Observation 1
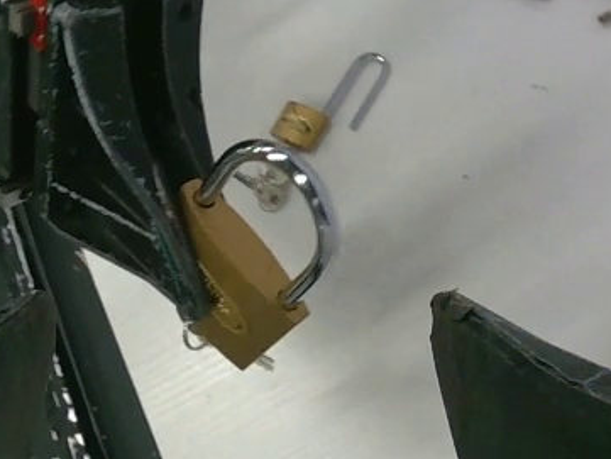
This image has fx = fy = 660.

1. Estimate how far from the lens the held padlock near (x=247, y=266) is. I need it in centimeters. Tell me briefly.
Around 23.7 cm.
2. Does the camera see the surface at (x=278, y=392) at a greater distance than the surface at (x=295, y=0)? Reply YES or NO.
NO.
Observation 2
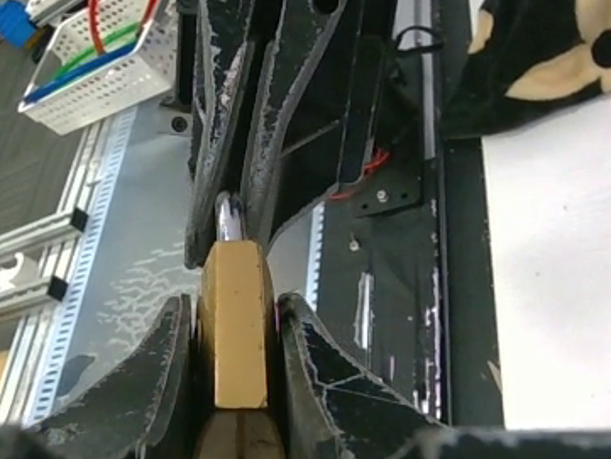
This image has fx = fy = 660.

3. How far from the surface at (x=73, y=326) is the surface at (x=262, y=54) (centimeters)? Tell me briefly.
About 68.9 cm.
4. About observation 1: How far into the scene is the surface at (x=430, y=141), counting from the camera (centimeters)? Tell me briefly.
40.7 cm.
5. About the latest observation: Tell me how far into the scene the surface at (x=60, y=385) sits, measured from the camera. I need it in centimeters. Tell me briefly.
Approximately 74.5 cm.
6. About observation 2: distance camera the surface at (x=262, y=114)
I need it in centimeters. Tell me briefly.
Close to 17.3 cm.
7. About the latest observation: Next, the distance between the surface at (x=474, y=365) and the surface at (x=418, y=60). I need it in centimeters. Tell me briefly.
Somewhere around 33.6 cm.
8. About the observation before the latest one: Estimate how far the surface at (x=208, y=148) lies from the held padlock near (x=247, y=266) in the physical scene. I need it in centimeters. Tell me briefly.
About 5.2 cm apart.
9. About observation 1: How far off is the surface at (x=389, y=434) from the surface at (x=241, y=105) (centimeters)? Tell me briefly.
They're about 23.7 cm apart.
